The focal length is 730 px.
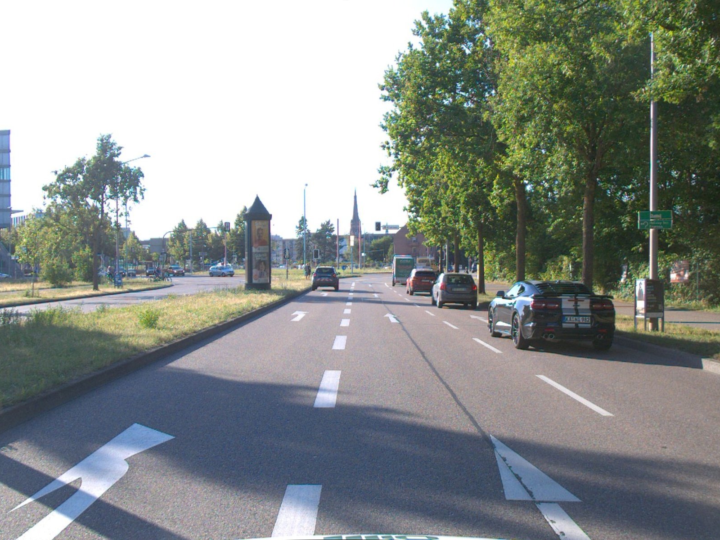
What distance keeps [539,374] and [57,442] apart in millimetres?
7116

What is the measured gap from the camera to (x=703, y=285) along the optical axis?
93.9ft

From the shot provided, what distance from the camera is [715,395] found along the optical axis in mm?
9359

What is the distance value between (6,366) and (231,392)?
9.81 ft

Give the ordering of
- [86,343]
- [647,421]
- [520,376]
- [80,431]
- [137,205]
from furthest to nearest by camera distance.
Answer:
[137,205] > [86,343] > [520,376] > [647,421] > [80,431]

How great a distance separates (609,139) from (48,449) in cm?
1923

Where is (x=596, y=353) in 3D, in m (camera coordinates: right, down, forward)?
(4.47, 1.51, 13.86)

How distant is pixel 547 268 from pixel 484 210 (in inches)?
363

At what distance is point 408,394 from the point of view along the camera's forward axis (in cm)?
907

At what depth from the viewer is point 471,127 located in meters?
29.7

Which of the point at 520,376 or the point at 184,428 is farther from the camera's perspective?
the point at 520,376

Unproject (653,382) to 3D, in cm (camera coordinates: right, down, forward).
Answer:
(415, 151, 1039)

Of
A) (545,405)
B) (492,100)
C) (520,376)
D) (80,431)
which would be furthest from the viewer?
(492,100)

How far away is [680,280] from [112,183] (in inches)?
1478

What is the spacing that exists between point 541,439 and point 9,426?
5313mm

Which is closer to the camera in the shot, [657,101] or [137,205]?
[657,101]

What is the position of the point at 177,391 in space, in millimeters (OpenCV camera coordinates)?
(-2322, 1476, 9210)

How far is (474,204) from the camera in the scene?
134 feet

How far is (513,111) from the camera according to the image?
21.7 m

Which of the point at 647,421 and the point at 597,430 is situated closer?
the point at 597,430

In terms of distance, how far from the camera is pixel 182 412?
778cm

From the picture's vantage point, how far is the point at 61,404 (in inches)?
315

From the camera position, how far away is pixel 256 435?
6.87 metres
